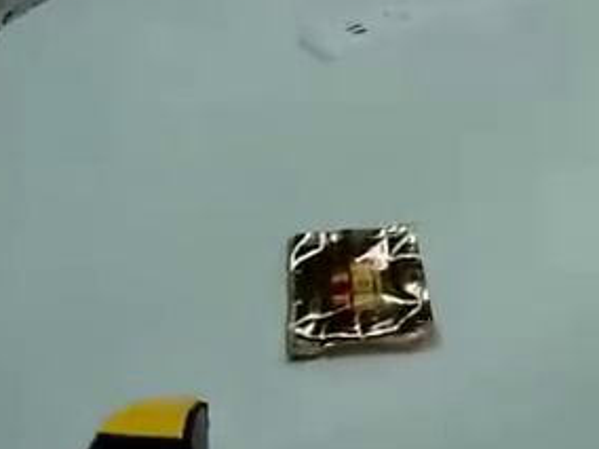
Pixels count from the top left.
> Determine whether point (205,161) or point (424,372) is closer to the camera.
point (424,372)
> Camera distance of point (378,51)?
approximately 32.0 cm
> Is point (431,401) less than 10 cm away from where the picture was taken? (yes/no)
no
> Guess how far point (332,340) is from the lens.
approximately 18.5 cm
> What distance separates point (450,412) from the camera?
approximately 15.6 cm
> Please verify whether the lens is less than 20 cm from point (85,161). (yes/no)
no
